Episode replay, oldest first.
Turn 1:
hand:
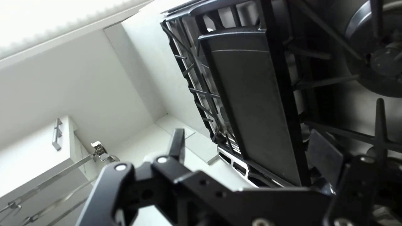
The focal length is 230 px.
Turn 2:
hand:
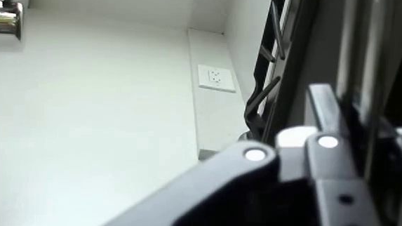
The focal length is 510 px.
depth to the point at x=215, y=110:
39.6 inches.
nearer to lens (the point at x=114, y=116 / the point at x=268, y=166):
The point at x=268, y=166.
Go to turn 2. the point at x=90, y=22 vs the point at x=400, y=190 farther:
The point at x=90, y=22.
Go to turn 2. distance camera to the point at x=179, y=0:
57.2 inches.
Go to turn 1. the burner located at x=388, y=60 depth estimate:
11.7 inches.
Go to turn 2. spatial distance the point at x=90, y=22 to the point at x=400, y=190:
53.5 inches.
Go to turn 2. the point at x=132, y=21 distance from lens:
57.9 inches.
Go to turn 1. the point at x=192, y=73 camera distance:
30.6 inches.
